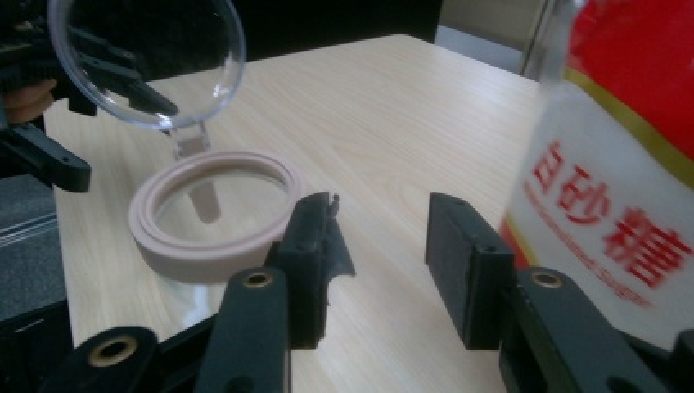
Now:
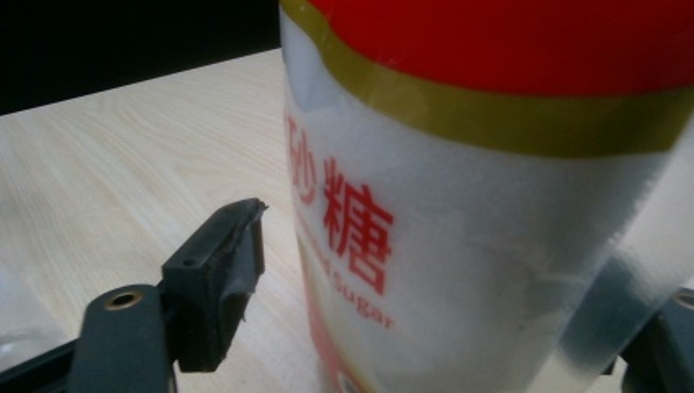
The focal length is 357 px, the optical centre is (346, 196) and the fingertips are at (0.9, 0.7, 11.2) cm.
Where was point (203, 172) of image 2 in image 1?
[358, 155]
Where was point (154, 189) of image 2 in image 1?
[322, 163]
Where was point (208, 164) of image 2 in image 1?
[360, 148]
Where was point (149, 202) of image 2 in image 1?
[322, 175]
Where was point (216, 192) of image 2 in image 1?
[375, 175]
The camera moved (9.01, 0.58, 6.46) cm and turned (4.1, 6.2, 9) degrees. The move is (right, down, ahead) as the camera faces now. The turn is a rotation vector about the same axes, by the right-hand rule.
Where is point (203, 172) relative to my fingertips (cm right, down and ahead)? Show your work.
Match in image 1: (358, 155)
Lens distortion: small
Corrected for the turn = (358, 155) rotated by (-4.1, -6.2, -9) degrees = (315, 182)
Disparity in x = 315 - 203 = 112 px
Pixels from centre = 315 - 346 = -31 px
Depth = (focal length · move right - pixels from centre · move ahead) / disparity = (357 · 9.01 - (-31) · 6.46) / 112 = (3216.57 - (-200.26)) / 112 = 3416.83 / 112 = 30.5 cm
Right of the camera = (x - centre x) · depth / focal length = (203 - 346) · 30.5 / 357 = -12.2 cm
Down from the camera = (y - centre y) · depth / focal length = (172 - 196) · 30.5 / 357 = -2.1 cm
Offset = (right, down, depth) - fingertips = (-12.2, -2.1, 30.5) - (0.9, 0.7, 11.2) = (-13.1, -2.8, 19.3) cm
Between the fingers? no
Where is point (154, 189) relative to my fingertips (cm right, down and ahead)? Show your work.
Match in image 1: (322, 163)
Lens distortion: small
Corrected for the turn = (322, 163) rotated by (-4.1, -6.2, -9) degrees = (280, 196)
Disparity in x = 280 - 154 = 126 px
Pixels from centre = 280 - 346 = -66 px
Depth = (focal length · move right - pixels from centre · move ahead) / disparity = (357 · 9.01 - (-66) · 6.46) / 126 = (3216.57 - (-426.36)) / 126 = 3642.93 / 126 = 28.9 cm
Right of the camera = (x - centre x) · depth / focal length = (154 - 346) · 28.9 / 357 = -15.5 cm
Down from the camera = (y - centre y) · depth / focal length = (189 - 196) · 28.9 / 357 = -0.6 cm
Offset = (right, down, depth) - fingertips = (-15.5, -0.6, 28.9) - (0.9, 0.7, 11.2) = (-16.4, -1.3, 17.7) cm
Between the fingers? no
